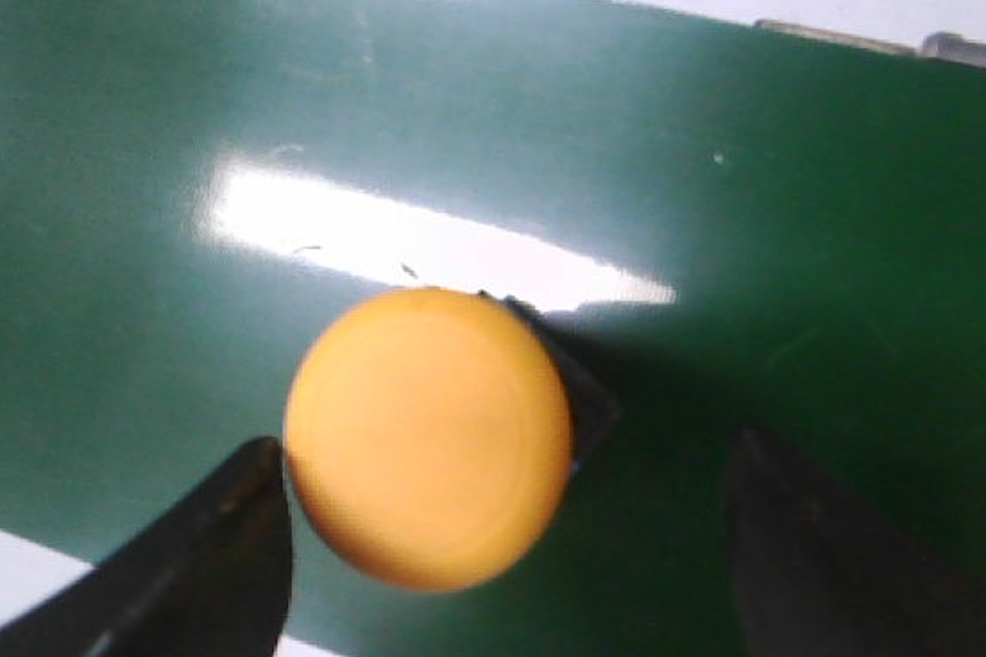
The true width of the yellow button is 36 mm.
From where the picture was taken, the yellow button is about 107 mm away.
